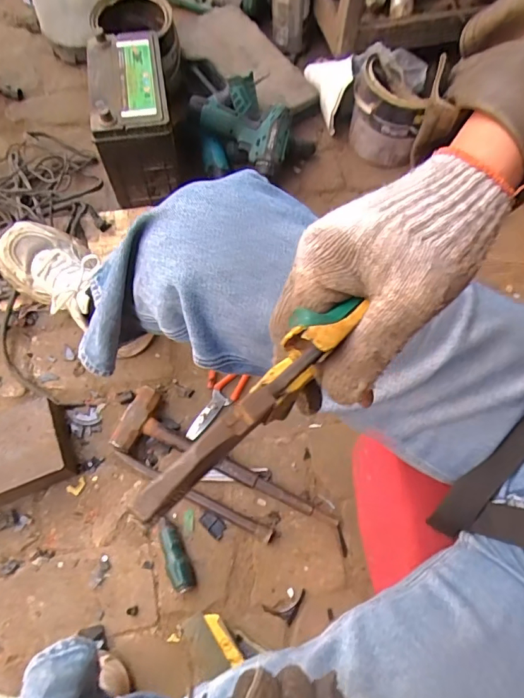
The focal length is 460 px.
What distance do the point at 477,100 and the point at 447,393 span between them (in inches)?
9.21

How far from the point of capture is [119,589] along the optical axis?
64.2 centimetres

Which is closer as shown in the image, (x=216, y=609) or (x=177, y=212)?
(x=177, y=212)

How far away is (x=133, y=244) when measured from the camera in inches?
15.37

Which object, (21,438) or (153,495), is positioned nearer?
(153,495)

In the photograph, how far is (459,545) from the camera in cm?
40.3

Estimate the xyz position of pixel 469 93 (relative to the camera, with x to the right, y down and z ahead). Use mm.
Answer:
(102, -126, 226)

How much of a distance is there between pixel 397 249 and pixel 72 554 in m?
0.647

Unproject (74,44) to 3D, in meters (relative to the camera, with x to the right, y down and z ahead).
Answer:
(-0.367, -0.597, 0.906)

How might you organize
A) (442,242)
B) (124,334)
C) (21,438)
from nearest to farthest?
(442,242), (124,334), (21,438)

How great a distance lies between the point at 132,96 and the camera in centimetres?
68.1

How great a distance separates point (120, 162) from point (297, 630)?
2.408 ft

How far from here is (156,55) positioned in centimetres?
71.3

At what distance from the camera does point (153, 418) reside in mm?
703

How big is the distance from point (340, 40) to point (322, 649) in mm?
884

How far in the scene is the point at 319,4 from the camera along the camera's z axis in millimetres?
823

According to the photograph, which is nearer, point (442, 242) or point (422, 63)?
point (442, 242)

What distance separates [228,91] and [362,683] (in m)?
0.837

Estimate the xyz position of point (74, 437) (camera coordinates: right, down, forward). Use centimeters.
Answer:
(-28.7, 13.6, 70.9)

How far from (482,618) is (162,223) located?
36.8cm

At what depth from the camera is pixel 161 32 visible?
0.825m

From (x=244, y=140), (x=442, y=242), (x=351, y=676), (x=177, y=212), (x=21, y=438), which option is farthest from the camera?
(x=244, y=140)

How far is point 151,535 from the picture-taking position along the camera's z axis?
0.673 meters
